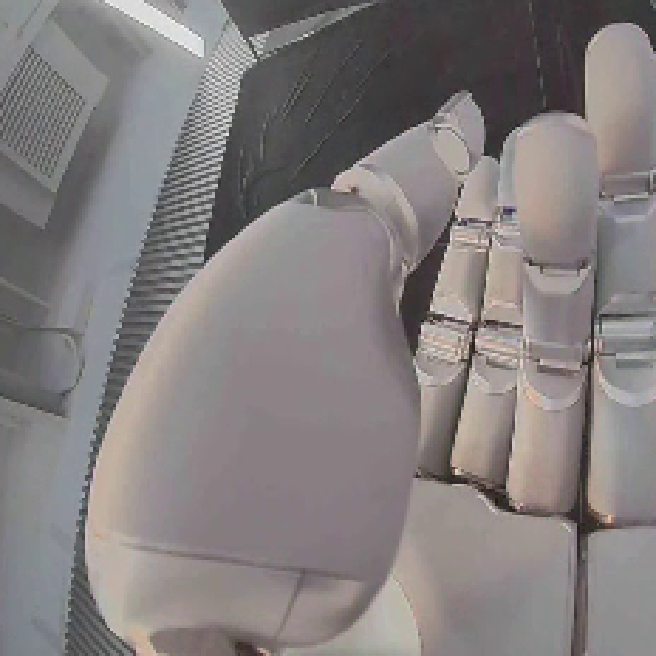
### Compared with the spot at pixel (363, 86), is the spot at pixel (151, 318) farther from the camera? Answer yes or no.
yes

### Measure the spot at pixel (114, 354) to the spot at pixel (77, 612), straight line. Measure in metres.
0.790 m

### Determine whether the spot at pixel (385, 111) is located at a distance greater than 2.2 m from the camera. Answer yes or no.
no

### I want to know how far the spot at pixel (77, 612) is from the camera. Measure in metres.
1.125 m

